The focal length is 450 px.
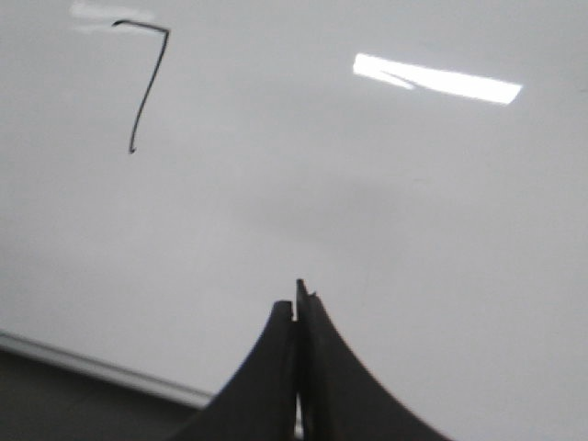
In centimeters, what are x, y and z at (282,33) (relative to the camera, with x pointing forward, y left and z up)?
(35.6, 0.7, 13.8)

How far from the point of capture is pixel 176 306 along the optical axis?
442mm

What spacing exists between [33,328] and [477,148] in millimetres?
466

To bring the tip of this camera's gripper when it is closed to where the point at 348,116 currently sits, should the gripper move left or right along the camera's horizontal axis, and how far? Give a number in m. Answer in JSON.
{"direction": "right", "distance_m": 0.043}

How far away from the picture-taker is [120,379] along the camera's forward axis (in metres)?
0.47

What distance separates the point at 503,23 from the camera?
32.4 cm

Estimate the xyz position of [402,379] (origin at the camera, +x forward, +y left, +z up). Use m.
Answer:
(0.412, -0.101, -0.154)

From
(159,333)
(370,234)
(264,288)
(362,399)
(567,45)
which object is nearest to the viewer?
(362,399)

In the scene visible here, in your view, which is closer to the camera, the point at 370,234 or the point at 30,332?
the point at 370,234

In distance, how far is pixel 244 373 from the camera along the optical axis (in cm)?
7.9

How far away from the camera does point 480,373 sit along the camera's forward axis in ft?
1.30

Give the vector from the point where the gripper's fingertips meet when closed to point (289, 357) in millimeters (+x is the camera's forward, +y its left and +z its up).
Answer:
(-31, 3, 4)

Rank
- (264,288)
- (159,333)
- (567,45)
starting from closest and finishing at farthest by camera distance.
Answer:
(567,45) < (264,288) < (159,333)

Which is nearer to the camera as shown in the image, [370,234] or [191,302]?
[370,234]

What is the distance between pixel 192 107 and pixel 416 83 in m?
0.19

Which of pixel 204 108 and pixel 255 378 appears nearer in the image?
pixel 255 378

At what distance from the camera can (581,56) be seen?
320mm

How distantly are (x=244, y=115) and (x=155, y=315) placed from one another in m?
0.22

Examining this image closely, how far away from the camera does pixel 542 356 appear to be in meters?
0.38

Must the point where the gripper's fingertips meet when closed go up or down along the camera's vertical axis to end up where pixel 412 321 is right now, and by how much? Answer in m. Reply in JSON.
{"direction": "down", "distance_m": 0.065}

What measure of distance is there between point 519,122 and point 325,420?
335 millimetres

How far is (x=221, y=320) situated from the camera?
1.432ft

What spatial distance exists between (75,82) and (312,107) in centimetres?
21.6

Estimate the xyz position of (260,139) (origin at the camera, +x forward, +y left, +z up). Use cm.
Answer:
(38.4, 2.6, 6.0)

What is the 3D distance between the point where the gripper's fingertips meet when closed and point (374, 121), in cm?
27.2

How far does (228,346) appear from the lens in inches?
17.40

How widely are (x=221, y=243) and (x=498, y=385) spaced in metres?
0.27
